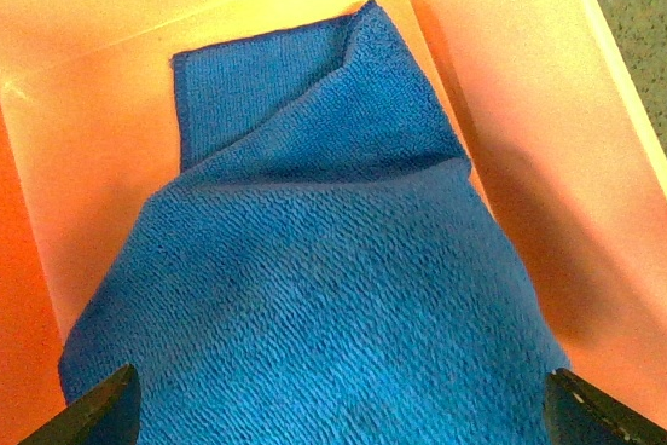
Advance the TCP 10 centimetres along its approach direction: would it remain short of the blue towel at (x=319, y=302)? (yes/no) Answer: No.
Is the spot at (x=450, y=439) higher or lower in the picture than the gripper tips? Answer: Lower.
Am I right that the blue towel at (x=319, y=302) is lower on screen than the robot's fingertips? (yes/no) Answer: No.
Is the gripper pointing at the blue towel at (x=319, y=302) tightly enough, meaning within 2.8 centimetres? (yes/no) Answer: Yes.
